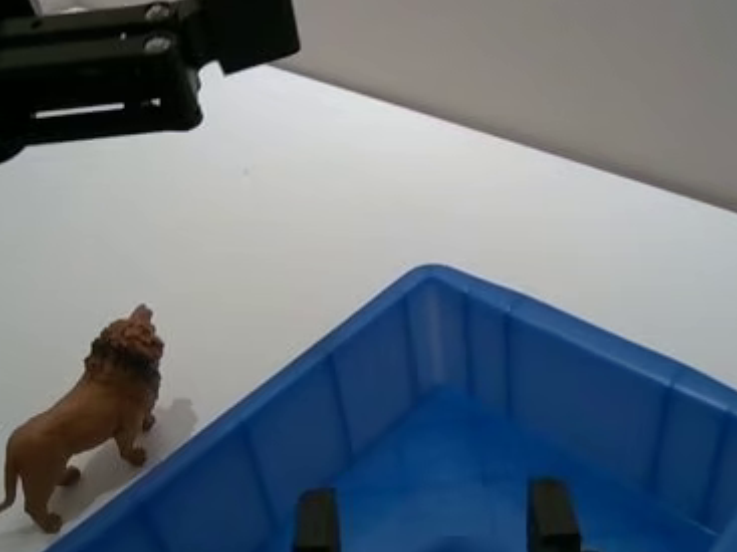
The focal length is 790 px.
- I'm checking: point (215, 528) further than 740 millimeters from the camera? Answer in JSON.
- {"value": false}
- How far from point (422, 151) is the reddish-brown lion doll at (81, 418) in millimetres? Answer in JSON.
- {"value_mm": 315}
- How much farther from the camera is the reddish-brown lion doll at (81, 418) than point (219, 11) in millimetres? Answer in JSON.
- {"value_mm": 181}
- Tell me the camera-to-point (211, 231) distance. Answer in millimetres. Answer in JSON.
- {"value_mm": 524}
